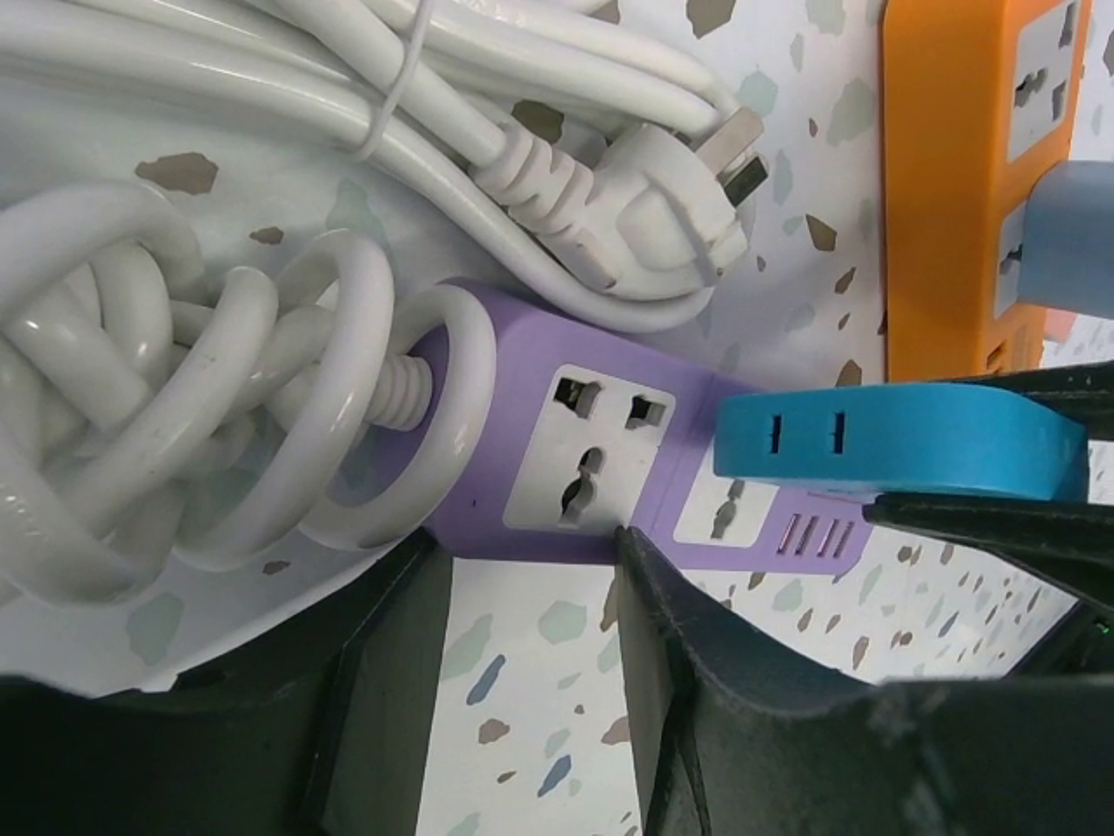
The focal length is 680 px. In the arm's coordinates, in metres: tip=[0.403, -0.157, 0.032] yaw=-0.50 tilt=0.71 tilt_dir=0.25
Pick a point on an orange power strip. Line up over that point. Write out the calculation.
Orange power strip: at (980, 74)
Going straight down, the gripper lands at: (530, 535)
Offset right in the picture ≈ 0.126 m
Offset up in the picture ≈ 0.097 m
Picture right, in the arm's axes = (cos(yaw), sin(yaw)) = (cos(-0.50), sin(-0.50)) = (0.878, -0.479)
Picture up, in the arm's axes = (-sin(yaw), cos(yaw)) = (0.479, 0.878)
Move = offset right × picture right + offset up × picture up = 0.126 × (0.878, -0.479) + 0.097 × (0.479, 0.878) = (0.157, 0.025) m
Target = tip + move = (0.403, -0.157) + (0.157, 0.025) = (0.560, -0.132) m
Length of the move = √(0.157² + 0.025²) = 0.159 m
Lined up to begin with (within 0.02 m)? 0.159 ≥ 0.02, so no
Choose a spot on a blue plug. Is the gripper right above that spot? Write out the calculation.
Blue plug: at (907, 436)
Going straight down, the gripper lands at: (530, 535)
Offset right in the picture ≈ 0.037 m
Offset up in the picture ≈ 0.037 m
Picture right, in the arm's axes = (cos(yaw), sin(yaw)) = (cos(-0.50), sin(-0.50)) = (0.878, -0.479)
Picture up, in the arm's axes = (-sin(yaw), cos(yaw)) = (0.479, 0.878)
Move = offset right × picture right + offset up × picture up = 0.037 × (0.878, -0.479) + 0.037 × (0.479, 0.878) = (0.050, 0.015) m
Target = tip + move = (0.403, -0.157) + (0.050, 0.015) = (0.453, -0.142) m
Length of the move = √(0.050² + 0.015²) = 0.052 m
Lined up (within 0.02 m)? 0.052 ≥ 0.02, so no
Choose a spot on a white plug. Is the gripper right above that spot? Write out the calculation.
White plug: at (644, 227)
Going straight down, the gripper lands at: (530, 535)
Offset right in the picture ≈ 0.018 m
Offset up in the picture ≈ 0.066 m
Picture right, in the arm's axes = (cos(yaw), sin(yaw)) = (cos(-0.50), sin(-0.50)) = (0.878, -0.479)
Picture up, in the arm's axes = (-sin(yaw), cos(yaw)) = (0.479, 0.878)
Move = offset right × picture right + offset up × picture up = 0.018 × (0.878, -0.479) + 0.066 × (0.479, 0.878) = (0.047, 0.049) m
Target = tip + move = (0.403, -0.157) + (0.047, 0.049) = (0.450, -0.108) m
Length of the move = √(0.047² + 0.049²) = 0.068 m
Lined up (within 0.02 m)? 0.068 ≥ 0.02, so no
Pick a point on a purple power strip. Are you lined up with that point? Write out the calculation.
Purple power strip: at (813, 535)
Going straight down, the gripper lands at: (530, 535)
Offset right in the picture ≈ 0.090 m
Offset up in the picture ≈ -0.025 m
Picture right, in the arm's axes = (cos(yaw), sin(yaw)) = (cos(-0.50), sin(-0.50)) = (0.878, -0.479)
Picture up, in the arm's axes = (-sin(yaw), cos(yaw)) = (0.479, 0.878)
Move = offset right × picture right + offset up × picture up = 0.090 × (0.878, -0.479) + (-0.025) × (0.479, 0.878) = (0.067, -0.065) m
Target = tip + move = (0.403, -0.157) + (0.067, -0.065) = (0.470, -0.222) m
Length of the move = √(0.067² + (-0.065)²) = 0.093 m
Lined up (within 0.02 m)? 0.093 ≥ 0.02, so no
